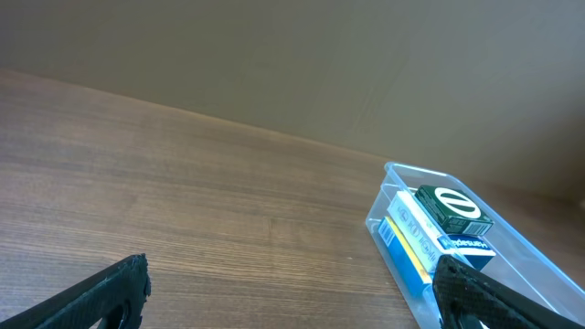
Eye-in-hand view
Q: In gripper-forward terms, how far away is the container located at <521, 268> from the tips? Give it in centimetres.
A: 17.1 cm in the pointing direction.
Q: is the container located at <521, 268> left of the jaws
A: no
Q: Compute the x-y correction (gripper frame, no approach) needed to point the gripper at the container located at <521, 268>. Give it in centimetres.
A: Shift 25.2 cm right and 17.3 cm down.
